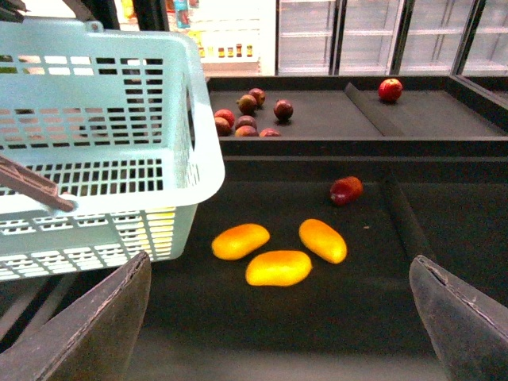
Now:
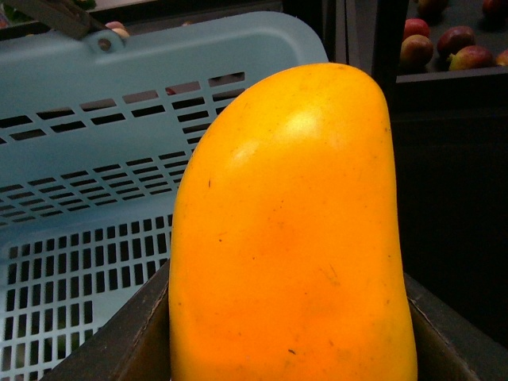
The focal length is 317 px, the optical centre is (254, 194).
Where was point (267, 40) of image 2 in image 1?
[174, 43]
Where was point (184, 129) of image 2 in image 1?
[126, 90]
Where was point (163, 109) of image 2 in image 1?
[116, 73]
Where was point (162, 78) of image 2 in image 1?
[119, 52]
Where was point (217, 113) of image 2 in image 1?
[146, 83]
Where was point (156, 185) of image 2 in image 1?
[100, 135]
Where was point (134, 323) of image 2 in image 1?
on the gripper
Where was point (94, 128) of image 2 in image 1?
[73, 75]
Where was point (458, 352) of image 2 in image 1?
on the gripper
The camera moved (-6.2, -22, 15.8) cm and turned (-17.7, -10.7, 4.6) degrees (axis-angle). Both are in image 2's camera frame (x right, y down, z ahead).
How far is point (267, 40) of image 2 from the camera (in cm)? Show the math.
In image 1: (174, 43)
Lens distortion: small
Without the rotation = (174, 43) rotated by (17.7, 10.7, -4.6) degrees = (206, -87)
Parallax in y = -87 − 40 = -127 px
Pixels from centre = -87 − 194 = -281 px
Depth = (focal length × move down − pixels from centre × move ahead) / parallax = (317 × (-22) − (-281) × 15.8) / (-127) = (-6974 − (-4439.8)) / (-127) = -2534.2 / (-127) = 20.0 cm
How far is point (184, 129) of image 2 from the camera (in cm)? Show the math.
In image 1: (126, 90)
Lens distortion: small
Without the rotation = (126, 90) rotated by (17.7, 10.7, -4.6) degrees = (164, -14)
Parallax in y = -14 − 129 = -143 px
Pixels from centre = -14 − 194 = -208 px
Depth = (focal length × move down − pixels from centre × move ahead) / parallax = (317 × (-22) − (-208) × 15.8) / (-143) = (-6974 − (-3286.4)) / (-143) = -3687.6 / (-143) = 25.8 cm
